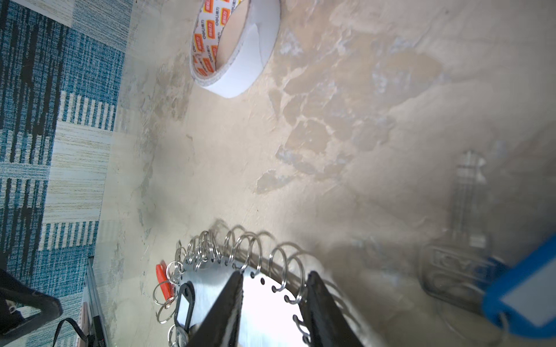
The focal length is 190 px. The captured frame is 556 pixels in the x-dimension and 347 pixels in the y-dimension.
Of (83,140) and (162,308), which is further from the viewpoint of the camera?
(83,140)

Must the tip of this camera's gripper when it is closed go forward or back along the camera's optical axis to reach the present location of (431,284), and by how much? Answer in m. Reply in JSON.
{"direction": "back", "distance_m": 0.017}

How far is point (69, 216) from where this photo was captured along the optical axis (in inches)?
21.21

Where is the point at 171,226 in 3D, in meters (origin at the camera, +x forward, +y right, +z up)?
(0.232, -0.122, -0.062)

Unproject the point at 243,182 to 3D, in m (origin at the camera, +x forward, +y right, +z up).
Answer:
(0.155, -0.025, -0.008)

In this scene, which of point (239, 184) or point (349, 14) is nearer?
point (349, 14)

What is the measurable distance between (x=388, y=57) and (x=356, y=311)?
0.378 ft

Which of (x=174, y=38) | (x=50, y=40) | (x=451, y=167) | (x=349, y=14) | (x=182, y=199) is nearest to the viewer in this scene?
(x=451, y=167)

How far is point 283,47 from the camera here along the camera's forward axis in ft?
0.46

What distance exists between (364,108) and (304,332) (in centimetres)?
11.9

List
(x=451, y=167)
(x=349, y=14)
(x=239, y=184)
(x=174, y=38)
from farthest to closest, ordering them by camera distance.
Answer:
1. (x=174, y=38)
2. (x=239, y=184)
3. (x=349, y=14)
4. (x=451, y=167)

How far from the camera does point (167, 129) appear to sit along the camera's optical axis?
0.871ft

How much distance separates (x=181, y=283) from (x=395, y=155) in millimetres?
223

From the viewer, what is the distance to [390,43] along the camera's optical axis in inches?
3.70

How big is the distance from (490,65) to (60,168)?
0.77m

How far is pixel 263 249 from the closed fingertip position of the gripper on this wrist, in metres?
0.04

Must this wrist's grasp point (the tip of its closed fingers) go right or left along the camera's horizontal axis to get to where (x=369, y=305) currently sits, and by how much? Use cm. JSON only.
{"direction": "right", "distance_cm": 4.5}

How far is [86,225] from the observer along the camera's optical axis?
0.57 m

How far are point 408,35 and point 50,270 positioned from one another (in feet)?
2.84

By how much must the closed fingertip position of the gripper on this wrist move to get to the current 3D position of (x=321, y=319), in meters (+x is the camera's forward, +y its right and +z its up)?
(-0.026, 0.017, 0.002)

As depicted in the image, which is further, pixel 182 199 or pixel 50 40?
pixel 50 40

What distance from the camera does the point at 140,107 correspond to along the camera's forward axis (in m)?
0.36

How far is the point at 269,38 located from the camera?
0.459 ft

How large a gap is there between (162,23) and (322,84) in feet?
1.14

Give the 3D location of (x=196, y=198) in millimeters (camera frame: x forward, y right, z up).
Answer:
(201, -80, -27)

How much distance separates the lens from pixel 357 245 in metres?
0.10

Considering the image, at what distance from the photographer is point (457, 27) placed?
0.257 feet
